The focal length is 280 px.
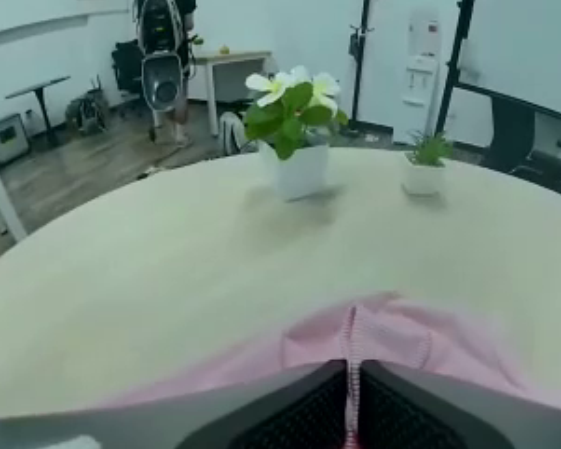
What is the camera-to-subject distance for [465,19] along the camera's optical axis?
2.073 ft

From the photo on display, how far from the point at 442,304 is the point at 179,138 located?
2.995 m

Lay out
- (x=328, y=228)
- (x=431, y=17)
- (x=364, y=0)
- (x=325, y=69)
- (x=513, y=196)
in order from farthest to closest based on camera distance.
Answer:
(x=325, y=69), (x=364, y=0), (x=431, y=17), (x=513, y=196), (x=328, y=228)

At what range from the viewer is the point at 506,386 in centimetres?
12.6

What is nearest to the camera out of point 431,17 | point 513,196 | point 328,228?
point 328,228

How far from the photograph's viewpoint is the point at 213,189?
38.0 cm

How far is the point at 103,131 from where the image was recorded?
3286 millimetres

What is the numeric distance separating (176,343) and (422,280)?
204 mm

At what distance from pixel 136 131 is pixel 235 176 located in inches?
130.66

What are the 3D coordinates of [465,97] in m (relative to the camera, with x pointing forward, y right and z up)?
(2.116, 1.660, 1.219)

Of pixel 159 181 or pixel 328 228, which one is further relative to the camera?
pixel 159 181

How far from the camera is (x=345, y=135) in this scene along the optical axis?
8.916ft

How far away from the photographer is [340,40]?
2.440 meters

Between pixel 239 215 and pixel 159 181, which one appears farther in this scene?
pixel 159 181

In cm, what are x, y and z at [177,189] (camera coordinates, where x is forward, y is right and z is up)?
(38.6, -13.9, 4.7)

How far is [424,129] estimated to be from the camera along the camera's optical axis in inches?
91.33

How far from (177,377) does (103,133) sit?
3.893 meters

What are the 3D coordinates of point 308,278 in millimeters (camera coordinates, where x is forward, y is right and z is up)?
(240, 23, -46)

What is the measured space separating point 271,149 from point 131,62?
4.661 metres

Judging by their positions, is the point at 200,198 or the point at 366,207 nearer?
the point at 366,207

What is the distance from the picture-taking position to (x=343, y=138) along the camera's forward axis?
264.3cm

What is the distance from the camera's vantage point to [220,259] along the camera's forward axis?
0.880ft

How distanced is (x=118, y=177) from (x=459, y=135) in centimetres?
307.0
